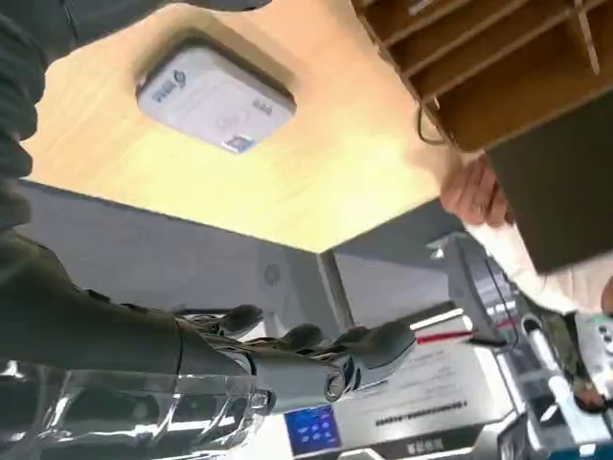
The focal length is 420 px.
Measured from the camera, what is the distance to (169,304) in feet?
10.916

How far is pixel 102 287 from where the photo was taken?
2705mm

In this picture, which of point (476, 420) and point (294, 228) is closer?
point (294, 228)

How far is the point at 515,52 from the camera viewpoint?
304mm

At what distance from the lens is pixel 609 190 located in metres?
0.325

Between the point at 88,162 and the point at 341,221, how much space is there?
43.4 cm

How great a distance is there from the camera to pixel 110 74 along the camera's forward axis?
1.099 feet

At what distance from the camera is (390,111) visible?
478 millimetres

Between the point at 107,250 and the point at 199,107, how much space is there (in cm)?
217.7

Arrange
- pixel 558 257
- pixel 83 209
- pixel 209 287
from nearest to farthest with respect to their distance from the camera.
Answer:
pixel 558 257, pixel 83 209, pixel 209 287

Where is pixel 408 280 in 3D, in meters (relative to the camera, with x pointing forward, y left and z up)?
(4.732, -1.167, -0.578)

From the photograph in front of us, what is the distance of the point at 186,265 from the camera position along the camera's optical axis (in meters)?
2.744

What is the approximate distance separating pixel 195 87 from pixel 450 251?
11.719 feet

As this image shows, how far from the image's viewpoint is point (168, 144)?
430mm

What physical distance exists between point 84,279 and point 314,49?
2575 millimetres

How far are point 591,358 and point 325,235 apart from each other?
1706 millimetres

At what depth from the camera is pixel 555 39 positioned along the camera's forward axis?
0.952 ft

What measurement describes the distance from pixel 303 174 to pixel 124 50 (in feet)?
0.935

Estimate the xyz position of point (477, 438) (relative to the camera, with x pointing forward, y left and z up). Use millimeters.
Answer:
(6184, -2590, -3164)

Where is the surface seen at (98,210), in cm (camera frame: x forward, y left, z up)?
(190.2, 95.5, 8.9)

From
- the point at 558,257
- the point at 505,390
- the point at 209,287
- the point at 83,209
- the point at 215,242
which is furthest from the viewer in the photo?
the point at 505,390

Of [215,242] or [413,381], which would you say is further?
[413,381]

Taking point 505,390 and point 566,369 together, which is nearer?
point 566,369
